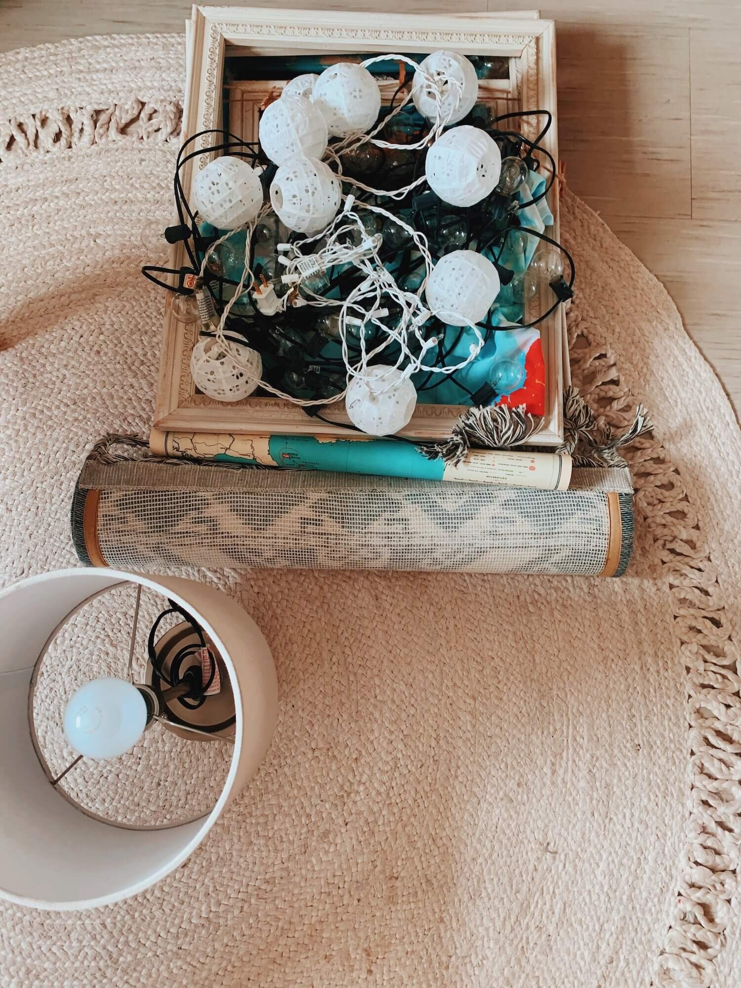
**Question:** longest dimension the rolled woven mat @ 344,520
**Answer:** 51.3cm

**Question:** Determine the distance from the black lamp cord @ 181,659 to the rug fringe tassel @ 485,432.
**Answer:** 34.0cm

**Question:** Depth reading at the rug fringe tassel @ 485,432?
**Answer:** 107.8cm

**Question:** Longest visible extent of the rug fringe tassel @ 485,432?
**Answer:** 10.8cm

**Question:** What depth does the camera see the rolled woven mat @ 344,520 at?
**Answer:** 108.6cm

